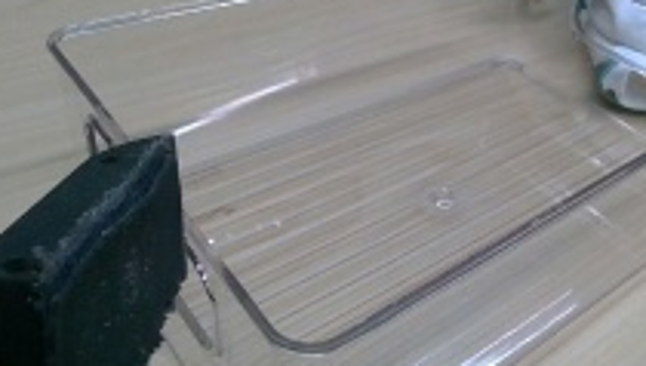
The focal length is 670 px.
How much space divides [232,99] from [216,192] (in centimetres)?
5.9

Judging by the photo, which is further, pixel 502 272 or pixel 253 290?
pixel 253 290

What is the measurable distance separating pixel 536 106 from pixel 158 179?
1.018ft

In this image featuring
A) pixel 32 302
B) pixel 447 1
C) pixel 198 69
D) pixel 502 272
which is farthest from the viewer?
pixel 447 1

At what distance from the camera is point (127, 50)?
0.856 feet

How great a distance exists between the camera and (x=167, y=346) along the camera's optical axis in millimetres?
238

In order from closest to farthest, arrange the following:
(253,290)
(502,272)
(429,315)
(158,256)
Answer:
1. (158,256)
2. (429,315)
3. (502,272)
4. (253,290)

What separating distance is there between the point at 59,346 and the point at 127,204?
0.77 inches

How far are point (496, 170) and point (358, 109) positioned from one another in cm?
8.0

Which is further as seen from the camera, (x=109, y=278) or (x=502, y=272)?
(x=502, y=272)

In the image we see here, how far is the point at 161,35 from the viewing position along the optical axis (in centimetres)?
26.4

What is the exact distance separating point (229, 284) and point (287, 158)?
17.3 cm

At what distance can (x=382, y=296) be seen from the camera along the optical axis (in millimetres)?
257

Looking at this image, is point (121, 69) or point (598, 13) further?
point (598, 13)

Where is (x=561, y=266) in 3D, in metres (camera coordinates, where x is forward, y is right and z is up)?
(0.233, 0.085, -0.030)

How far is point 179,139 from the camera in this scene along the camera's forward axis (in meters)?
0.32

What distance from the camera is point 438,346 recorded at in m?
0.18

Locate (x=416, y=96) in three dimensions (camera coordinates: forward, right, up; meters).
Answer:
(0.364, 0.052, 0.048)

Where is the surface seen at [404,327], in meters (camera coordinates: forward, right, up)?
(0.158, 0.019, -0.034)

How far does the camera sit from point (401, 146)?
329 millimetres

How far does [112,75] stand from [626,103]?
26.1 cm

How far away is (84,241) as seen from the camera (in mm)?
74

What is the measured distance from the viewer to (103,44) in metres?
0.25
